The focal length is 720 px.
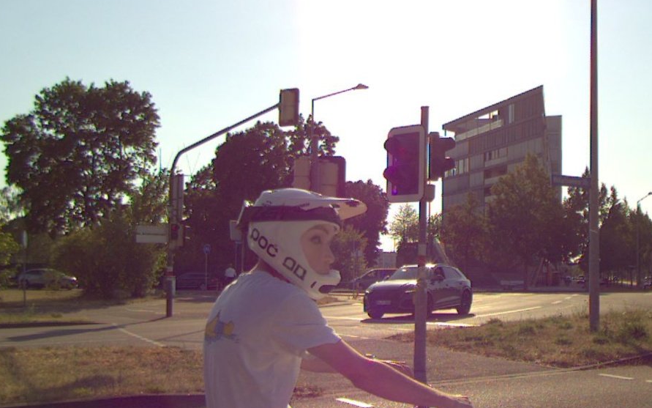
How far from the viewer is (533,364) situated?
967 cm

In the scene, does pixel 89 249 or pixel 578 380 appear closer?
pixel 578 380

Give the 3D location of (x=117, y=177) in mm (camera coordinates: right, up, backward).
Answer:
(-20853, 2414, -75017)

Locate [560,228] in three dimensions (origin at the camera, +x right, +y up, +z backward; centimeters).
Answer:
(2266, -231, -6818)

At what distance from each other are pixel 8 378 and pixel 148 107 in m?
69.3

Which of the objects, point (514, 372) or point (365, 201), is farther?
point (514, 372)

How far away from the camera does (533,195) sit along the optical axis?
242 ft

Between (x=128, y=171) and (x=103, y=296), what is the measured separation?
4570 cm

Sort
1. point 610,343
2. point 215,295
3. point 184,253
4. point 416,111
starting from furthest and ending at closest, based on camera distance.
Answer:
point 184,253 > point 610,343 > point 416,111 > point 215,295

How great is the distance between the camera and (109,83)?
73.8 m

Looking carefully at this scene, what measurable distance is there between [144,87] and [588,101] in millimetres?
66556

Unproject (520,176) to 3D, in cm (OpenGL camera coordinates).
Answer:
(2000, 270, -7301)

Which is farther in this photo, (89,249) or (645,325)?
(89,249)

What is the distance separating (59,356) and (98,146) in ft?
211

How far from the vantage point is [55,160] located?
239ft

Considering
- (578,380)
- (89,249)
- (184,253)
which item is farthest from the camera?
(184,253)

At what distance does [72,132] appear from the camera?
70.6 meters

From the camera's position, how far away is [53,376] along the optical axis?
8.17 meters

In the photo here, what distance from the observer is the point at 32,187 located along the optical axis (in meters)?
71.6

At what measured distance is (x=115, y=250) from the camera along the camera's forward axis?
3273 centimetres

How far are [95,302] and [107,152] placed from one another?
45614mm

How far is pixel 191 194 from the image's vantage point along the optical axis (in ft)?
233

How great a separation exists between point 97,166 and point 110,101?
36.5 ft
